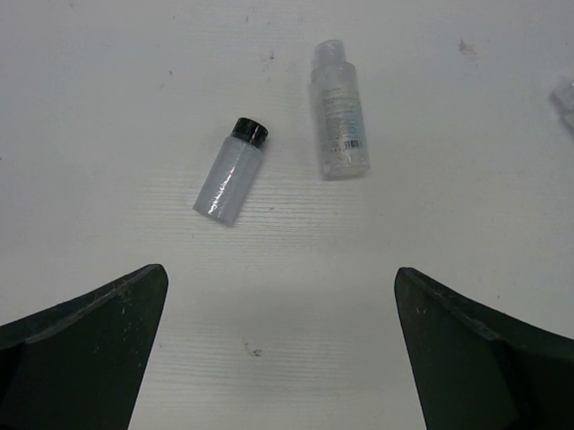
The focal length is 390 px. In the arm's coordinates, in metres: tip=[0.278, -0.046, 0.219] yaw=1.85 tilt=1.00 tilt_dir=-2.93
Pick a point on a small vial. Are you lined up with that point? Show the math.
Small vial: at (229, 180)
Where the gripper would land if lowered straight down: (267, 272)
Gap right in the image ~ -0.033 m
Gap up in the image ~ 0.077 m
Image right, in the arm's axes = (cos(yaw), sin(yaw)) = (cos(1.85), sin(1.85)) = (-0.276, 0.961)
Image up, in the arm's axes = (-sin(yaw), cos(yaw)) = (-0.961, -0.276)
Move = gap right * image right + gap up * image up = -0.033 * (-0.276, 0.961) + 0.077 * (-0.961, -0.276) = (-0.065, -0.053) m
New position = tip + move = (0.278, -0.046) + (-0.065, -0.053) = (0.213, -0.099) m
Distance to move = sqrt((-0.065)**2 + (-0.053)**2) = 0.084 m
Lined up (within 0.02 m)? 0.084 >= 0.02, so no
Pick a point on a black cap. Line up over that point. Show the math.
Black cap: at (246, 130)
Where the gripper would land if lowered straight down: (267, 272)
Gap right in the image ~ -0.020 m
Gap up in the image ~ 0.120 m
Image right, in the arm's axes = (cos(yaw), sin(yaw)) = (cos(1.85), sin(1.85)) = (-0.276, 0.961)
Image up, in the arm's axes = (-sin(yaw), cos(yaw)) = (-0.961, -0.276)
Move = gap right * image right + gap up * image up = -0.020 * (-0.276, 0.961) + 0.120 * (-0.961, -0.276) = (-0.110, -0.052) m
New position = tip + move = (0.278, -0.046) + (-0.110, -0.052) = (0.168, -0.098) m
Distance to move = sqrt((-0.110)**2 + (-0.052)**2) = 0.122 m
Lined up to begin with (within 0.02 m)? 0.122 >= 0.02, so no
